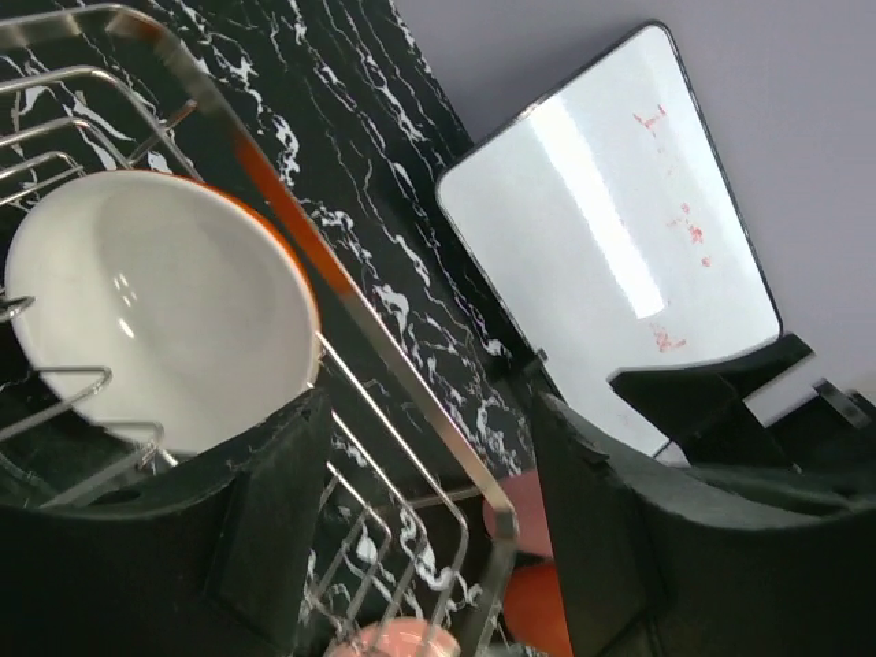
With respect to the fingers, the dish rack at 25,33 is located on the left.
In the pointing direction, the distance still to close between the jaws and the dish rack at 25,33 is 4 inches.
